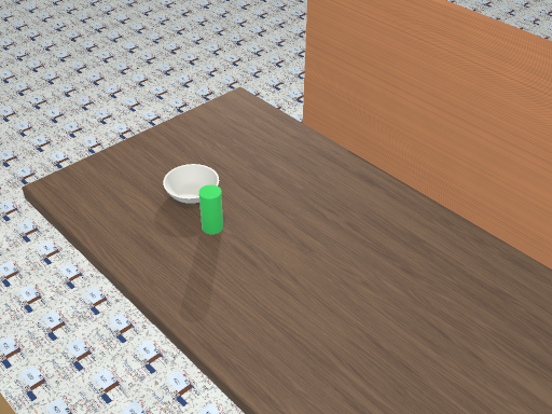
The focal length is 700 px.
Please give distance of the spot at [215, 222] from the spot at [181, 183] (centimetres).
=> 14.2 cm
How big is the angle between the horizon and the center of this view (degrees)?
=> 41 degrees
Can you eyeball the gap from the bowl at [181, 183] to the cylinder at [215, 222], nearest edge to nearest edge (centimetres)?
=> 2.9 cm
